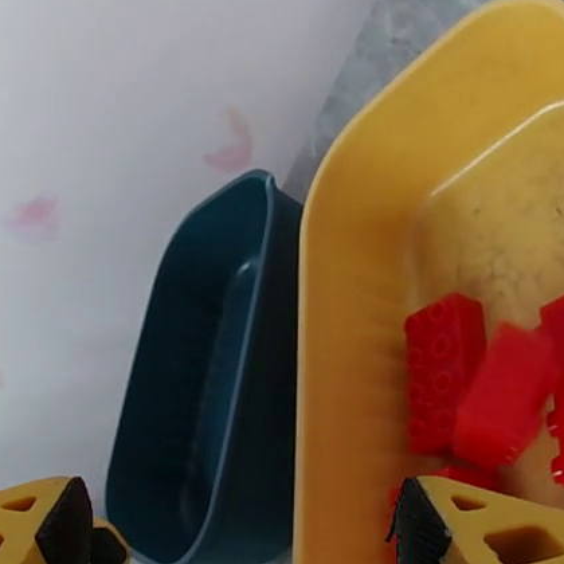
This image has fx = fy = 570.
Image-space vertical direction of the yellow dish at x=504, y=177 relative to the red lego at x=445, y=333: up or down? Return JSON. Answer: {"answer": "up"}
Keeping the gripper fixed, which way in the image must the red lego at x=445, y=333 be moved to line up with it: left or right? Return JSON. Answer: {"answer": "left"}
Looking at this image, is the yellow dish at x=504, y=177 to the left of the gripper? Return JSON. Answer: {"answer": false}
